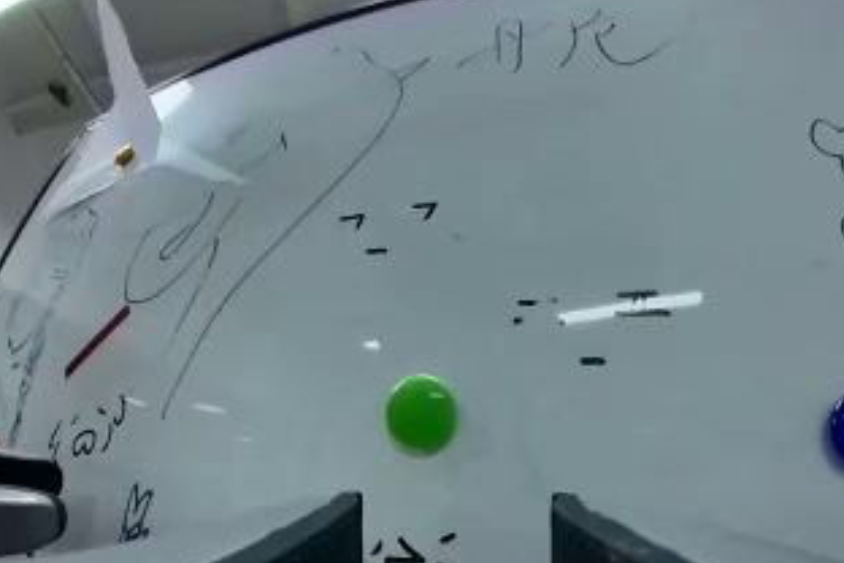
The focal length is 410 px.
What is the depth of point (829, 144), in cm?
18.5
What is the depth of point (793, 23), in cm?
24.9
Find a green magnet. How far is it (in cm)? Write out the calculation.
Pixel: (420, 410)
Edges: (420, 377), (420, 453)
Span in the image = 453 - 377 = 76 px
Real span ≈ 3.1 cm
Distance = focal length · real span / span in the image = 410 · 3.1 / 76 = 16.7 cm
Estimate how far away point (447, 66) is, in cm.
30.1
